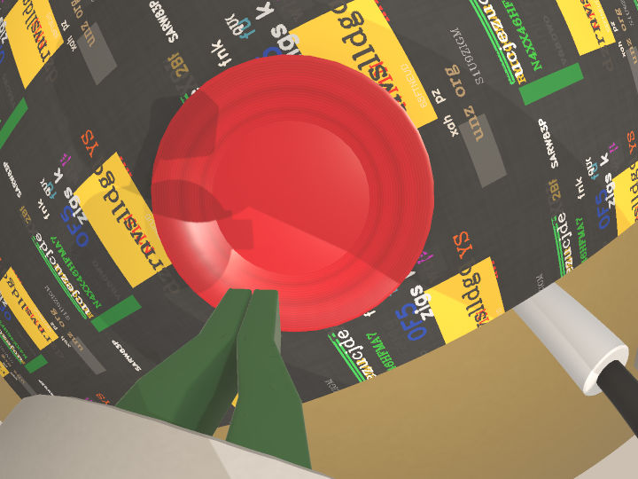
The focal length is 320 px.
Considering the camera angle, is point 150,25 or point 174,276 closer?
point 150,25

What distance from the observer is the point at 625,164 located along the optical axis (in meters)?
0.217

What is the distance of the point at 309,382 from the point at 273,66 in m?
0.276

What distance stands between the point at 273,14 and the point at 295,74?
54mm

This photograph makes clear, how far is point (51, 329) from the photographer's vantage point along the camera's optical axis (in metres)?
0.287

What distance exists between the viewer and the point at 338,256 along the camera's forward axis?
246 millimetres

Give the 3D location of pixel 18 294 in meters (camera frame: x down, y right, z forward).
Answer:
(0.068, -0.371, 0.272)

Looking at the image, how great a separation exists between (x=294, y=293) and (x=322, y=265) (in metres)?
0.031

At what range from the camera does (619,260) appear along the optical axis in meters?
1.255

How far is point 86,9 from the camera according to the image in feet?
0.575

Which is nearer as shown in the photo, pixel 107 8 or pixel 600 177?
pixel 107 8

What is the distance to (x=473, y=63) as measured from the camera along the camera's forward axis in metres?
0.198

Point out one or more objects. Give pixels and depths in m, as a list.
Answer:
- plate (293, 189): 0.229 m

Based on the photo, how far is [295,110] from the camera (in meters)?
0.207

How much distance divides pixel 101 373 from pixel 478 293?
0.424m

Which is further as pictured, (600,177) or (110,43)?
(600,177)

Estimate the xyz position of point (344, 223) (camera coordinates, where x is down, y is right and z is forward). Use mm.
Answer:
(-12, 19, 237)

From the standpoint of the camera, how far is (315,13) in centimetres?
18.8
